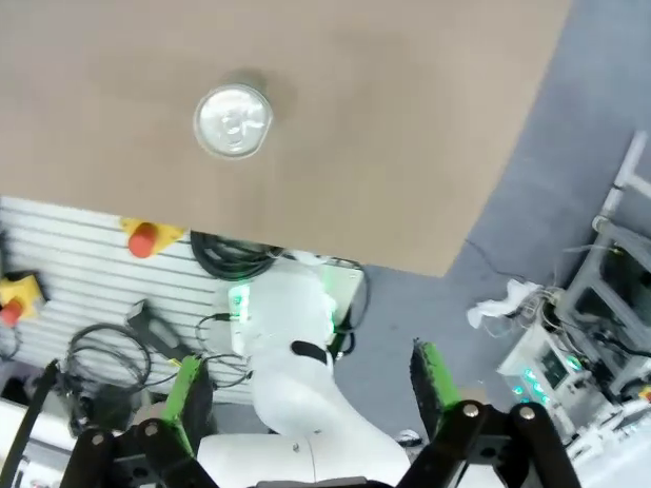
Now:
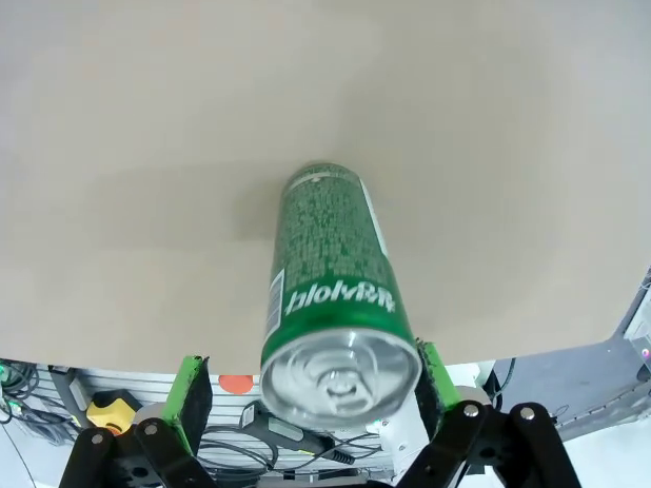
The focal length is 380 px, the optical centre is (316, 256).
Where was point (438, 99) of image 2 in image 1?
[319, 50]
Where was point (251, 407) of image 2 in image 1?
[140, 304]
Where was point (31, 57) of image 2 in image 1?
out of view
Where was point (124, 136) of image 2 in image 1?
[138, 27]
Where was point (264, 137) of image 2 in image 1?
[216, 48]
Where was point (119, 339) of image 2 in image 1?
[70, 174]
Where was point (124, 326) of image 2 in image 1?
[79, 161]
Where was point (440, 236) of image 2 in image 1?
[305, 136]
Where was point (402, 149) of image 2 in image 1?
[291, 74]
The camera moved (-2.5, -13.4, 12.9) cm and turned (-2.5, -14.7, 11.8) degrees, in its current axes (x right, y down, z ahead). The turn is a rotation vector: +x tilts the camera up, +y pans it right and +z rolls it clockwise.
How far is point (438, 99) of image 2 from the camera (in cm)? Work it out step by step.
In image 1: (319, 50)
Lens distortion: too large to triangulate
Depth ≈ 19.4 cm
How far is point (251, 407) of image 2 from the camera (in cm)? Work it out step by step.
In image 1: (140, 304)
Lens distortion: too large to triangulate
Depth ≈ 56.3 cm
